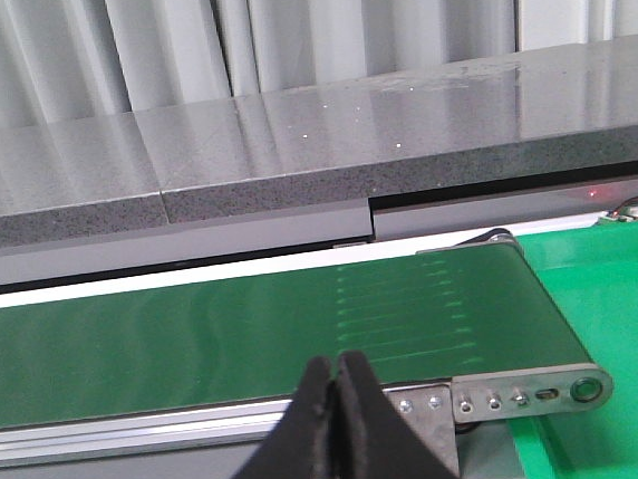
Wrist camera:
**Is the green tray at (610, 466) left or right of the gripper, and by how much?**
Right by 15.2 cm.

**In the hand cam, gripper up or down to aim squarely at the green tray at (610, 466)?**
Down.

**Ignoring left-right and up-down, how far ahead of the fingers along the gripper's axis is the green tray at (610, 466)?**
15.0 cm.

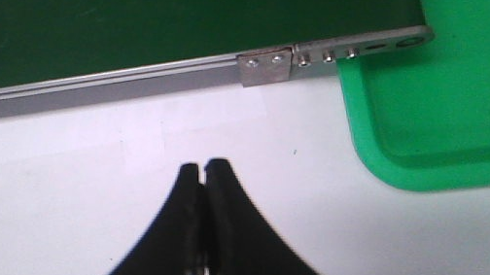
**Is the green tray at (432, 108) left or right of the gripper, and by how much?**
Right by 15.3 cm.

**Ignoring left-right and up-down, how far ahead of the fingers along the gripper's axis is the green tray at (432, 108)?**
20.1 cm.

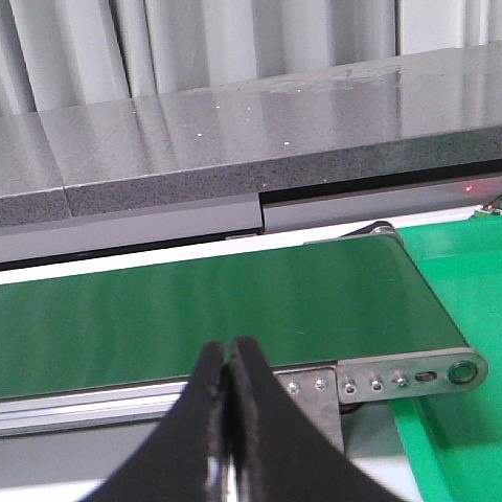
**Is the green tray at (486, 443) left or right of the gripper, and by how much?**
Right by 15.2 cm.

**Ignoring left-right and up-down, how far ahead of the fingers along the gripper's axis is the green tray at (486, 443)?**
15.0 cm.

